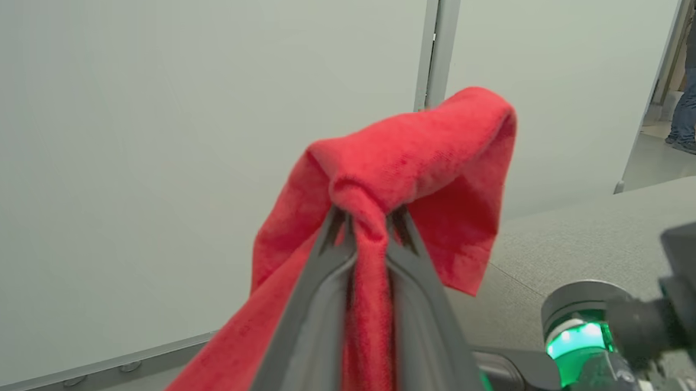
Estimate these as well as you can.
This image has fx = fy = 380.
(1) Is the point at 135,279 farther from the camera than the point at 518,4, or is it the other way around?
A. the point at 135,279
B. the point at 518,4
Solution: B.
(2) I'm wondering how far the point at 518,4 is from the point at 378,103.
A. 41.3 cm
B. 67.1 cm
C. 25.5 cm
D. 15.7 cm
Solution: A.
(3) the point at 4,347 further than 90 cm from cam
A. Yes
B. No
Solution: B.
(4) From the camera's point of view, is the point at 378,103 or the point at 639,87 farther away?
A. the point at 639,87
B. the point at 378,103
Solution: A.
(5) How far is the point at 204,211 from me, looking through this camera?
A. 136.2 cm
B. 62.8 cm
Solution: B.
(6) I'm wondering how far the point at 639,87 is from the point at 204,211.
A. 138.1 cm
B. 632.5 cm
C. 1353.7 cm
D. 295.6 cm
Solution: A.
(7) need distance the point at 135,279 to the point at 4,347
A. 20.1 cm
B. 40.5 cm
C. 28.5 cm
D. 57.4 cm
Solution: A.
